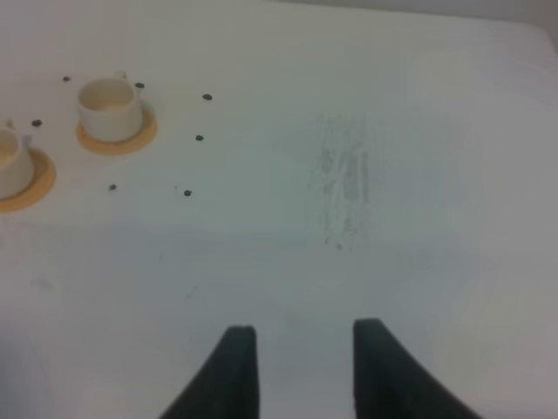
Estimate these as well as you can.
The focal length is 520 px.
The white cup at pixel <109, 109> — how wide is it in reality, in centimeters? 5.3 cm
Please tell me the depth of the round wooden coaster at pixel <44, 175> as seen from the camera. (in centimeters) 43.5 cm
